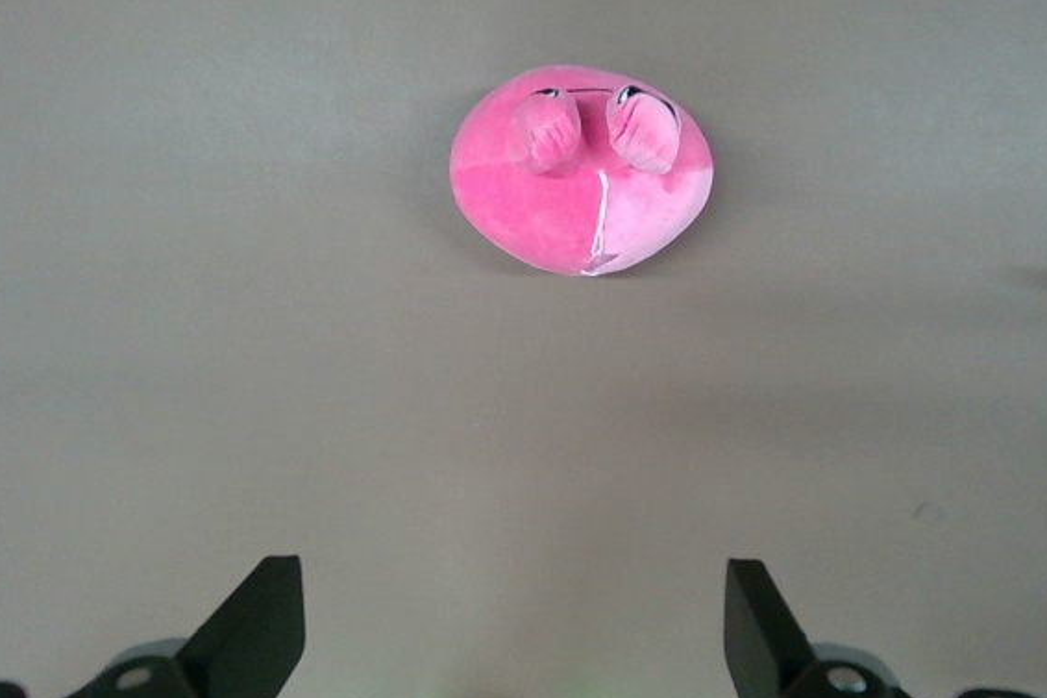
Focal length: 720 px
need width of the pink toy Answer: about 6.7 inches
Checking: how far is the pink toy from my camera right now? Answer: about 18.6 inches
